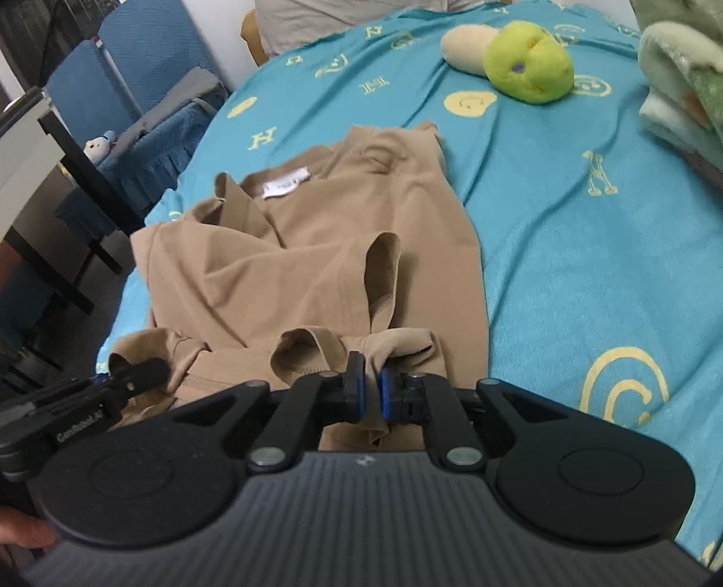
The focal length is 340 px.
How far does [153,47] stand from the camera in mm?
813

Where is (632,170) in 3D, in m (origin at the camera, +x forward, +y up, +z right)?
(0.234, 0.106, 0.253)

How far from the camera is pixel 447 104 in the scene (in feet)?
1.138

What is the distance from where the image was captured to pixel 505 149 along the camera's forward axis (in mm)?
280

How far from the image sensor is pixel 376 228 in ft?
0.746

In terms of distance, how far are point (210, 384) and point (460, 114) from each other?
0.342 m

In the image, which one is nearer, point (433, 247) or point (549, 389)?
point (549, 389)

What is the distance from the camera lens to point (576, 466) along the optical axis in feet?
0.158

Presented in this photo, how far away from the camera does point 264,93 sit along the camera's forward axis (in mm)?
569

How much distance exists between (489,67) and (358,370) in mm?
389

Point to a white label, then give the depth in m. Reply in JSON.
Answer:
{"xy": [284, 182], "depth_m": 0.292}

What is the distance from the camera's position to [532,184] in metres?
0.243

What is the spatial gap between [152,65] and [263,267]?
1.266 meters

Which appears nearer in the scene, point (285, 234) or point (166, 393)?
point (166, 393)

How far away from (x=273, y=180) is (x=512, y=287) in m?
0.230

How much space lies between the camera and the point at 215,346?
192 millimetres

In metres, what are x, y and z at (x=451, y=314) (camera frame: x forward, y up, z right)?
(0.183, -0.019, 0.046)

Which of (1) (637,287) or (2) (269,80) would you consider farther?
(2) (269,80)
